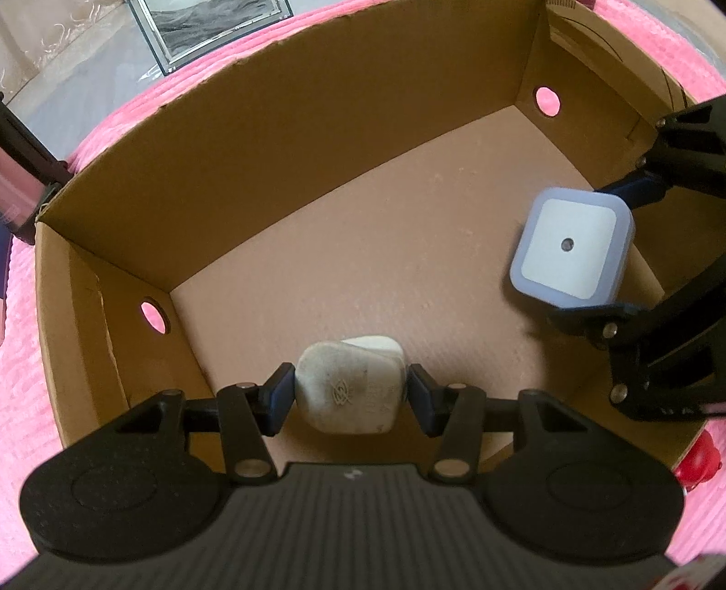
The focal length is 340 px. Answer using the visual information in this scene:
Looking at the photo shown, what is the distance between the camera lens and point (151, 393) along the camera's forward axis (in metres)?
0.14

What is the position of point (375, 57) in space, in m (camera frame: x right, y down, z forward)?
(0.008, -0.123, 0.146)

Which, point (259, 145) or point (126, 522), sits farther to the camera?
point (259, 145)

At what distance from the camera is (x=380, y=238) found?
0.22 m

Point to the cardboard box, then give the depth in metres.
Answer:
(288, 116), 0.155 metres

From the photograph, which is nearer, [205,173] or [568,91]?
[205,173]

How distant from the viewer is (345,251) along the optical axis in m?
0.22

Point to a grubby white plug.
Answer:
(350, 388)

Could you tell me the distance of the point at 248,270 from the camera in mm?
224

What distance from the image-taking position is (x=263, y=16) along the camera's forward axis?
1.174ft

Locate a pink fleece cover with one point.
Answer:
(24,363)

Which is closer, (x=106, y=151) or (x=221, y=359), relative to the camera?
(x=106, y=151)

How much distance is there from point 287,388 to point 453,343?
10.9 cm

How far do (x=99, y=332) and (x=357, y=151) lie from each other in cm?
18.4

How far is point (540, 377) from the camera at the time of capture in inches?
7.36

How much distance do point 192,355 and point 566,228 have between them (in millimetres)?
241

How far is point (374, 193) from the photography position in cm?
23.1

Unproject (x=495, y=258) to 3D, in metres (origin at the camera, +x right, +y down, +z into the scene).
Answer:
(0.087, -0.023, 0.211)

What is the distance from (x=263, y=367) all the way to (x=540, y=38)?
0.978 feet

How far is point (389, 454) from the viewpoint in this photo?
0.612ft
